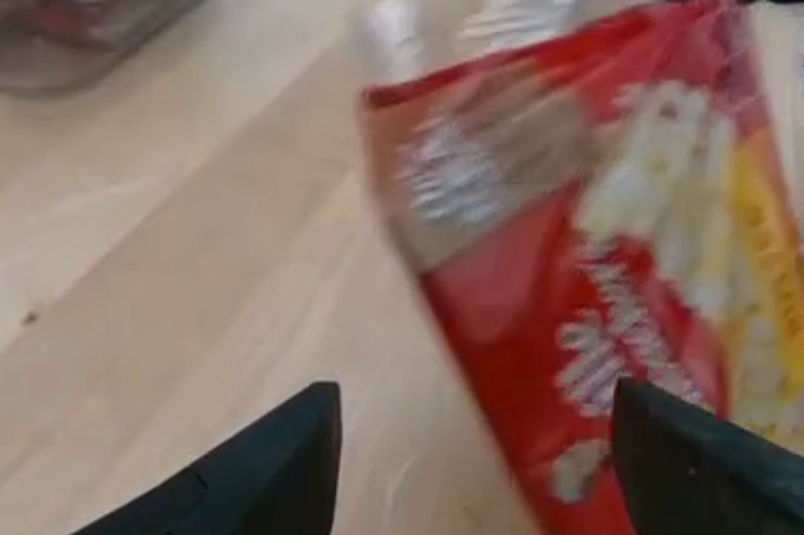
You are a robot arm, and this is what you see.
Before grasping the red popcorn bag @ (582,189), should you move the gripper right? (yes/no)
Yes

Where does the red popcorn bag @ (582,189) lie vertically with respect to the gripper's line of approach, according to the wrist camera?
2.9 cm up

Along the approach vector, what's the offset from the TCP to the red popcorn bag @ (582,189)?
Approx. 4.2 cm

